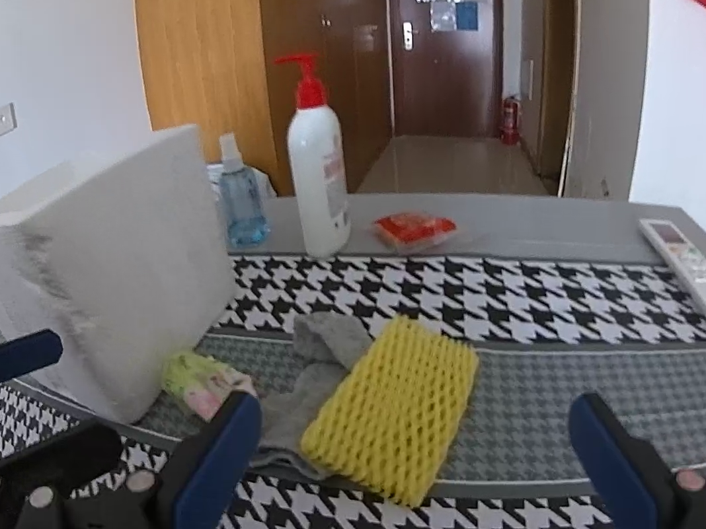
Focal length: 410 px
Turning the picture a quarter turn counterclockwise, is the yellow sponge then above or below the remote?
Below.

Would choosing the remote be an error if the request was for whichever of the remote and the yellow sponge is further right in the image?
No.

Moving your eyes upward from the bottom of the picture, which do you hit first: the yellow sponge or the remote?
The yellow sponge.

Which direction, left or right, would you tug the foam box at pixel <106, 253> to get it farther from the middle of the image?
Left.

